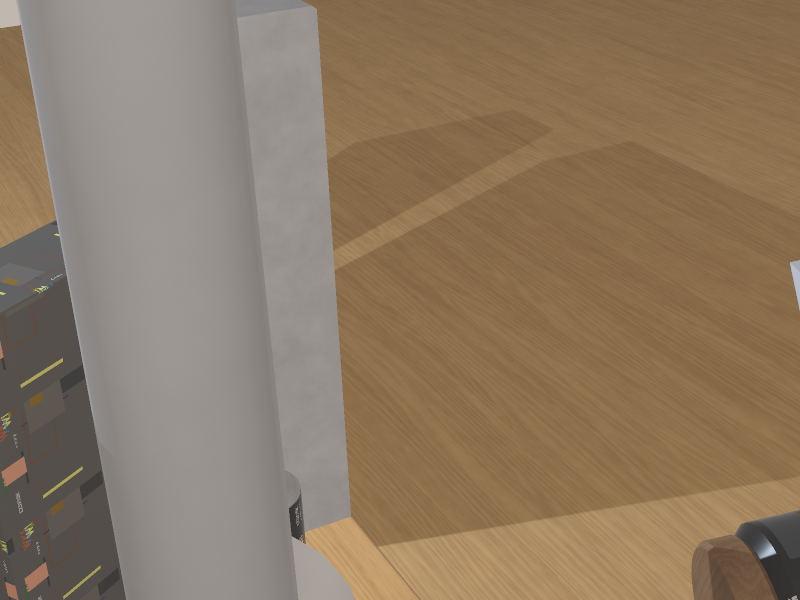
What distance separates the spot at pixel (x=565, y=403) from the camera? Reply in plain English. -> I'd estimate 2257mm.
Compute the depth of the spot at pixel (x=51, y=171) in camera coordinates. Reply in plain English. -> The depth is 487mm.
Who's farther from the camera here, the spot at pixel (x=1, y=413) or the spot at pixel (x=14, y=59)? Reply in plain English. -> The spot at pixel (x=14, y=59) is more distant.
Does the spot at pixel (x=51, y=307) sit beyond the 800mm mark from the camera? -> nope
